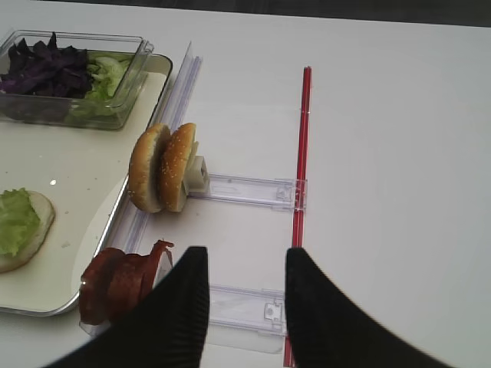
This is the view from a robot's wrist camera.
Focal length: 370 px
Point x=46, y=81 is 26 mm above the work surface.
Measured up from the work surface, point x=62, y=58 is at 36 mm.
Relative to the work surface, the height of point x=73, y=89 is 15 mm.
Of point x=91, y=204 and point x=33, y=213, point x=33, y=213 is higher.
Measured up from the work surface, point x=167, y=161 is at 71 mm.
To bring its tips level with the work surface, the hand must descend 225 mm.
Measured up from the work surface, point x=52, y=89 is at 19 mm.
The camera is 339 mm above the work surface.
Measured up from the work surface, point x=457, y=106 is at 0 mm.
